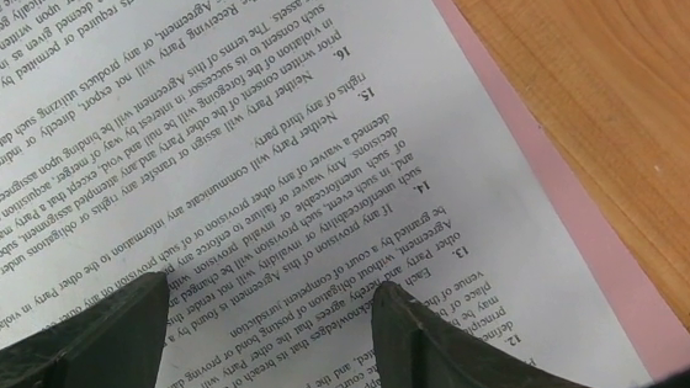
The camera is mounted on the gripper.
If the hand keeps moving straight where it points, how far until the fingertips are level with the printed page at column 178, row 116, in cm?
3.6 cm
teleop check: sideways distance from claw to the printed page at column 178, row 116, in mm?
25 mm to the left
